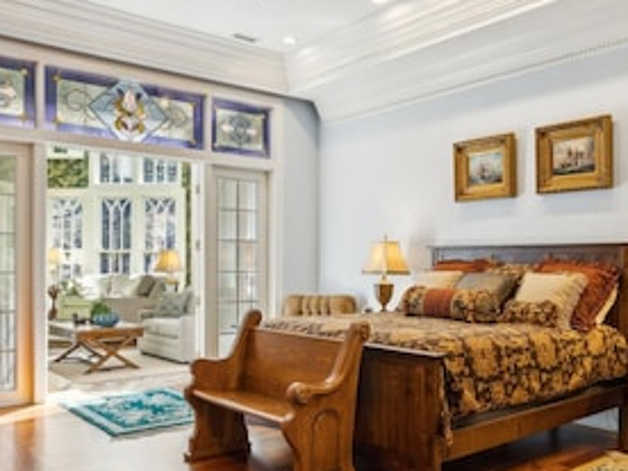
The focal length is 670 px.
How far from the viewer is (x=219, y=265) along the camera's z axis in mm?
6705

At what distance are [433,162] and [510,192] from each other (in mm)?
946

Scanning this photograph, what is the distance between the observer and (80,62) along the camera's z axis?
232 inches

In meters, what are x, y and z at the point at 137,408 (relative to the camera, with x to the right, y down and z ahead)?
(-1.32, 1.34, 5.30)

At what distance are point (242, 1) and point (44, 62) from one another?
171cm

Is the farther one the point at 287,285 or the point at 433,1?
the point at 287,285

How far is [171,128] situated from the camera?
6410 mm

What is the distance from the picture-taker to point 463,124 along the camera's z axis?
5.60m

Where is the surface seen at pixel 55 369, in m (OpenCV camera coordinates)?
(-2.67, 1.43, 7.41)

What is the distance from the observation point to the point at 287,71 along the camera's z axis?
22.6 ft

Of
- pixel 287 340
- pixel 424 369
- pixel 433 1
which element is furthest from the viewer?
pixel 433 1

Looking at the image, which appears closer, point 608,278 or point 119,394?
point 608,278

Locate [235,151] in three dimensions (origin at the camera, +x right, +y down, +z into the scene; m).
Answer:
(-0.73, -0.82, 6.78)

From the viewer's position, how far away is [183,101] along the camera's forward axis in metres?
6.49

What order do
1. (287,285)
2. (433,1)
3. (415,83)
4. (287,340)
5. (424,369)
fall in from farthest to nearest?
(287,285)
(415,83)
(433,1)
(287,340)
(424,369)

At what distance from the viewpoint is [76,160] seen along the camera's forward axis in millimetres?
11910

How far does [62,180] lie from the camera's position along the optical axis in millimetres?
11877

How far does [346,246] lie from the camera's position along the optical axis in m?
6.81

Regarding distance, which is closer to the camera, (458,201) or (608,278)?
(608,278)

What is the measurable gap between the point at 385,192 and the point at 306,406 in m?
3.51

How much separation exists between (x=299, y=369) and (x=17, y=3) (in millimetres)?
3714

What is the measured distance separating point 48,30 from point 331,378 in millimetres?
3932

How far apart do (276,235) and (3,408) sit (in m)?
2.85
